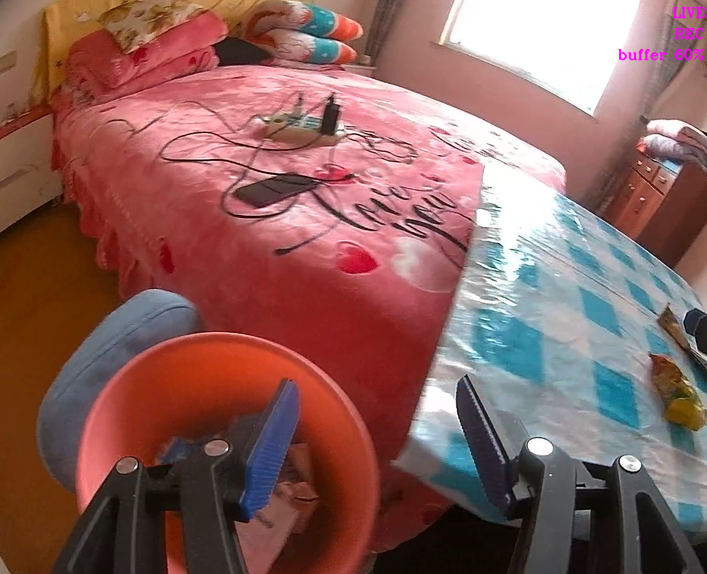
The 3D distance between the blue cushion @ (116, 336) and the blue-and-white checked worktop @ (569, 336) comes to 40.7 cm.
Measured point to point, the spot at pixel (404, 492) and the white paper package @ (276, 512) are 15.4 cm apart.
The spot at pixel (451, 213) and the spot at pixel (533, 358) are 38.8 cm apart.
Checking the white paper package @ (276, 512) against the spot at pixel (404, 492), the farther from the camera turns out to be the spot at pixel (404, 492).
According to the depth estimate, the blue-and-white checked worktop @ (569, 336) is 22.6 cm from the camera.
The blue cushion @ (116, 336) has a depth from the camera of 25.0 cm.
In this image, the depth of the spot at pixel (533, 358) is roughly 20.0 cm.
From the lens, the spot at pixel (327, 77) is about 145.7 cm away.
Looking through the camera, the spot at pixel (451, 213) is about 54.1 cm away.
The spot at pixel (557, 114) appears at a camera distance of 197.1 cm.
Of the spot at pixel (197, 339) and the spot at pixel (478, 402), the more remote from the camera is the spot at pixel (197, 339).
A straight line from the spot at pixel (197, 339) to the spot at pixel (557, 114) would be 284.8 cm long.
